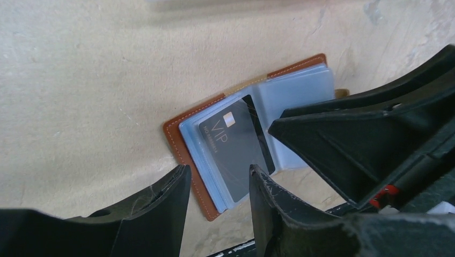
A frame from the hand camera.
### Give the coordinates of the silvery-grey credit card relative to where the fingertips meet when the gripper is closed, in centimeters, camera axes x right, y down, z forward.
(0.8, -2.6, 4.4)

